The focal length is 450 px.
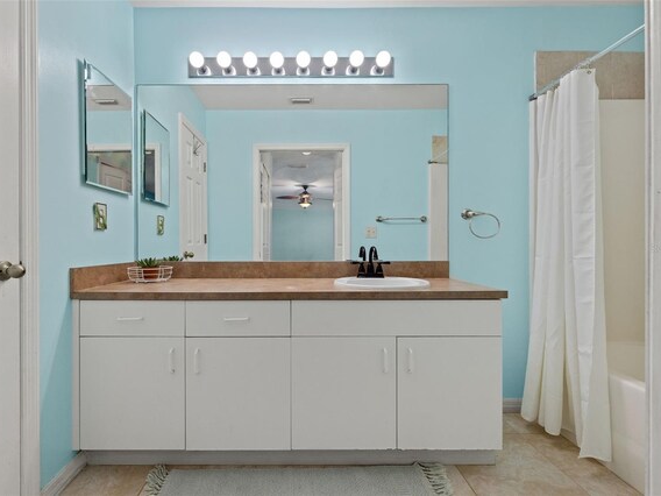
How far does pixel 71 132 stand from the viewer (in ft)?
6.13

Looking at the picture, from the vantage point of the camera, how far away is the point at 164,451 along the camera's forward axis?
1991 mm

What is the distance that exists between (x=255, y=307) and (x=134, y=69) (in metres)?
1.60

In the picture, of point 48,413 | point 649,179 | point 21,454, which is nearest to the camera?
point 649,179

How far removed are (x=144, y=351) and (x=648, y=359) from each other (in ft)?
5.79

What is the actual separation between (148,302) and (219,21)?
1.64m

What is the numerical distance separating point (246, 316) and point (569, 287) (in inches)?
60.1

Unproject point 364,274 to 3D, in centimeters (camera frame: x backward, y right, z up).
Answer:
(-239, 18, -14)

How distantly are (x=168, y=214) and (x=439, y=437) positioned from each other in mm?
1793

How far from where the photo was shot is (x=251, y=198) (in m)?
2.49

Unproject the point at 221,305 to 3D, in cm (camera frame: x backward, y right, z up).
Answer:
(-192, -47, -25)

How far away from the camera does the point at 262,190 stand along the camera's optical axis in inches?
97.2

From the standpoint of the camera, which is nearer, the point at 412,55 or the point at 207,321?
the point at 207,321

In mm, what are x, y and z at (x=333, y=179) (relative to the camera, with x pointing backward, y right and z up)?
(-2472, 15, 374)

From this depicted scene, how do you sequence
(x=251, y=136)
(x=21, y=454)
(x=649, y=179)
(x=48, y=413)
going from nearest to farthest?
(x=649, y=179) → (x=21, y=454) → (x=48, y=413) → (x=251, y=136)

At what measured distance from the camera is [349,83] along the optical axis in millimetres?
2508

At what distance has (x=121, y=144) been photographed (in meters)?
2.29

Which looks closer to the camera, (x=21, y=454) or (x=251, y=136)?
(x=21, y=454)

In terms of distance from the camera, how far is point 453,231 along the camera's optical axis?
2.59 metres

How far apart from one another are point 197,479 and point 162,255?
1.18m

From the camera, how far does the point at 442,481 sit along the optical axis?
1887mm

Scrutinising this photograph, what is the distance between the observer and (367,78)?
252 centimetres

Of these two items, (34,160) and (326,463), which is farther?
(326,463)
